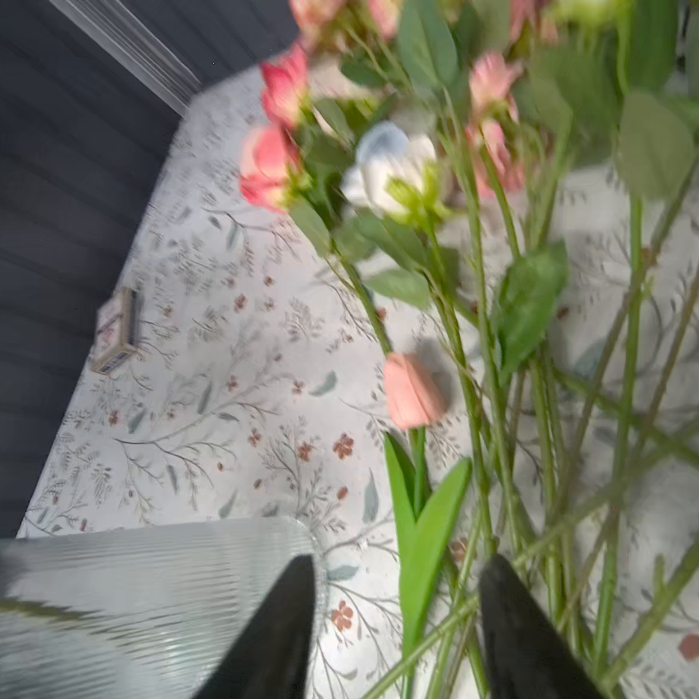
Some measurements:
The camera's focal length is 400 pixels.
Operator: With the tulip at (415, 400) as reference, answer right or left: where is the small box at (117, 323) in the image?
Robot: left
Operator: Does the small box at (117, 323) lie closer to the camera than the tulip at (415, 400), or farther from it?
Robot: farther
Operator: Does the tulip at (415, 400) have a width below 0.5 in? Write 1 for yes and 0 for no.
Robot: 0
